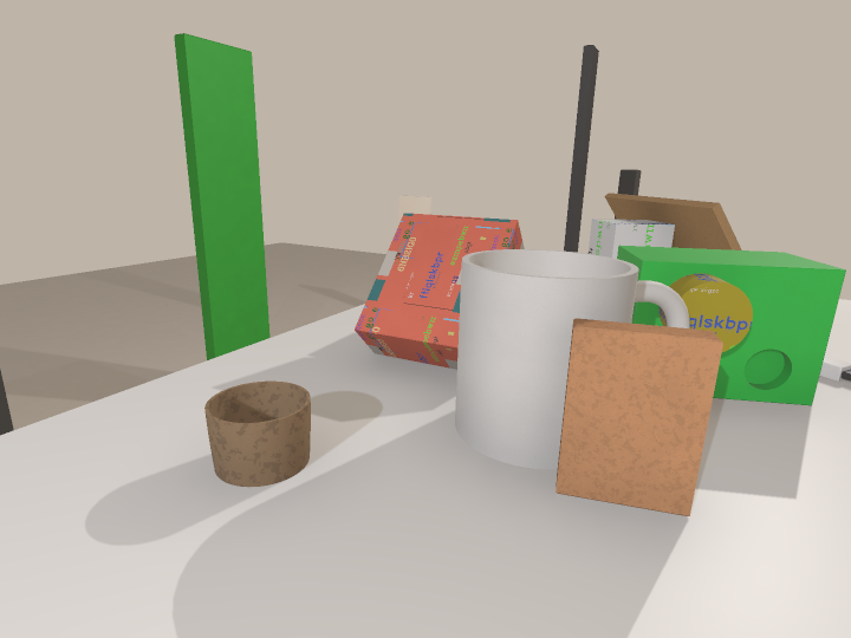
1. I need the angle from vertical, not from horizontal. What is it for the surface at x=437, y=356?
46 degrees
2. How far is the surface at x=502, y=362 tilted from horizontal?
90 degrees
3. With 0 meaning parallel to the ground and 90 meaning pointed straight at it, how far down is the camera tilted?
16 degrees
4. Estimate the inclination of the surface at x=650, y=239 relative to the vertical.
0 degrees
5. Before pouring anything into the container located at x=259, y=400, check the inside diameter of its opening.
3.8 centimetres
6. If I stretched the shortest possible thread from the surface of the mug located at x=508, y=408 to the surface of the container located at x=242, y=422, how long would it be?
6.8 centimetres
